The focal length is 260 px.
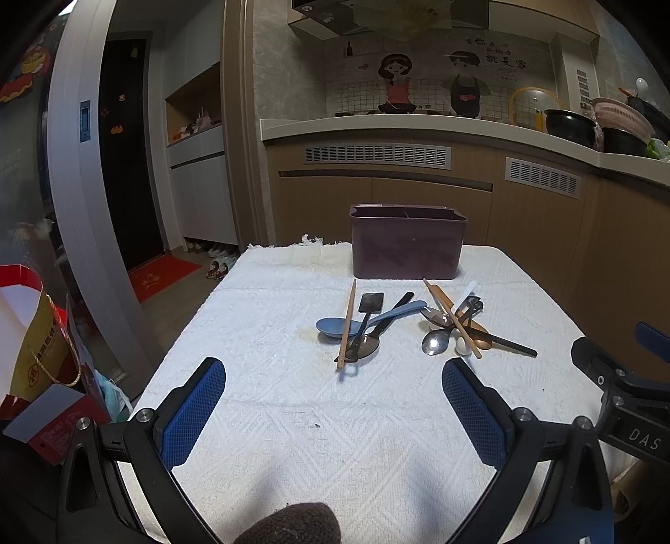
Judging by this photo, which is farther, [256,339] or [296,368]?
[256,339]

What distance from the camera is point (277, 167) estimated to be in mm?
1075

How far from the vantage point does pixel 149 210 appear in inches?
70.99

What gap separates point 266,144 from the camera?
1034mm

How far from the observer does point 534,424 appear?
53mm

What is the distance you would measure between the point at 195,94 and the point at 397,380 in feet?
7.895

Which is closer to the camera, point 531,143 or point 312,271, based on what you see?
point 312,271

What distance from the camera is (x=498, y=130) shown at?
57.6 centimetres

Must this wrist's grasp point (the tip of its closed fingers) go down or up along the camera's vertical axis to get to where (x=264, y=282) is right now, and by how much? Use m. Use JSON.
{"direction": "up", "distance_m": 0.038}

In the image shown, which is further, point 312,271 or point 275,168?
point 275,168

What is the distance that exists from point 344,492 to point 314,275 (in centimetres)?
34.1

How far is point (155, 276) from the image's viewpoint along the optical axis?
1674 millimetres

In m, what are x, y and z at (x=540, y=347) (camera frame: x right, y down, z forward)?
(0.270, 0.083, 0.249)

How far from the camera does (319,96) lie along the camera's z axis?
4.165ft

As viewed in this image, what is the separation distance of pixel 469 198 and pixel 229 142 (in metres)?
1.026

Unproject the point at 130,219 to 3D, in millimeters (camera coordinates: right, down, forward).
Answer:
(-1760, -565, 1668)

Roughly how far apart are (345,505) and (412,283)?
1.111 ft

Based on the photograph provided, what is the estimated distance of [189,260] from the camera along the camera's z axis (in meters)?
1.886

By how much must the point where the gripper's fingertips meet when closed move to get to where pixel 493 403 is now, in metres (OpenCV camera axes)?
(0.054, 0.005, -0.063)

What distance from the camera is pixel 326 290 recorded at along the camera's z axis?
0.400 metres

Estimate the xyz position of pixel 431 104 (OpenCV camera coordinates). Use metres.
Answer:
(0.531, -0.978, 1.076)

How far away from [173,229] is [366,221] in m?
2.268

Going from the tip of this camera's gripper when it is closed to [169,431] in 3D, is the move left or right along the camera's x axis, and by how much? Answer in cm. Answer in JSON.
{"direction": "left", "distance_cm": 5.1}

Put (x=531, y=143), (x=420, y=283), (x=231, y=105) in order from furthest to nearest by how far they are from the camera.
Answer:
(x=231, y=105)
(x=531, y=143)
(x=420, y=283)

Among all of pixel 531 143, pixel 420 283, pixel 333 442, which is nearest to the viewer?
pixel 333 442

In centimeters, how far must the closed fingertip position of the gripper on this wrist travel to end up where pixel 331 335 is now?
16.1

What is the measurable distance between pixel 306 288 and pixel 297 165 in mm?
814
